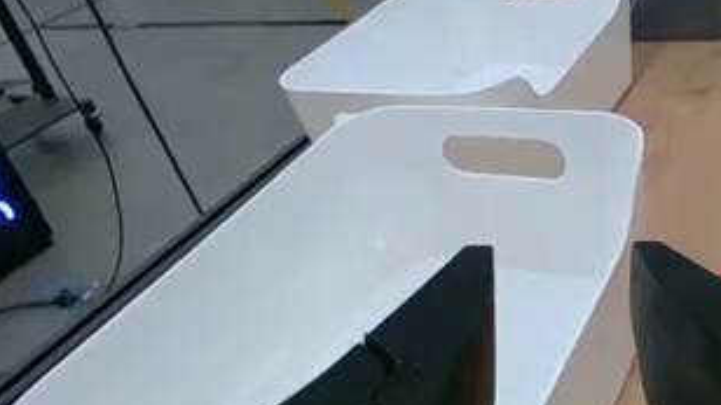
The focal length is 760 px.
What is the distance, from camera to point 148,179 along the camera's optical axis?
105.29 inches

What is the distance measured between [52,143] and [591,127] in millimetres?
3230

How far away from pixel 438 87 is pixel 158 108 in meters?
2.879

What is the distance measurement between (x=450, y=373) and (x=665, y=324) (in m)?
0.031

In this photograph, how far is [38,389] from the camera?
0.242 metres

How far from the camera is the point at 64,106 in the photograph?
3134mm

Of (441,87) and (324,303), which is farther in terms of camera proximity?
(441,87)

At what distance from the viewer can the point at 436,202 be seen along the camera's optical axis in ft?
1.105

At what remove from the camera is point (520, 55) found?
0.500 meters

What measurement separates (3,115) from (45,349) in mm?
3126

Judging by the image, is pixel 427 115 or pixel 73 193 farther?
pixel 73 193

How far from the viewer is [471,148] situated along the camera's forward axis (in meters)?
0.315

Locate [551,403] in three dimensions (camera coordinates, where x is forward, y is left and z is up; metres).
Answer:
(0.212, -0.054, -0.056)

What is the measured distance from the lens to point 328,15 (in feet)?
11.886

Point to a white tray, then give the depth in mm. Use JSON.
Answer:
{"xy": [366, 282], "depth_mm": 341}

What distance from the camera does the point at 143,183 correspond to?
265.0 cm

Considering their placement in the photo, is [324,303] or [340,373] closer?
[340,373]

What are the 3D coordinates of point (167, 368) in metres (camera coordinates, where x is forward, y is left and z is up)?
(0.273, 0.063, -0.055)
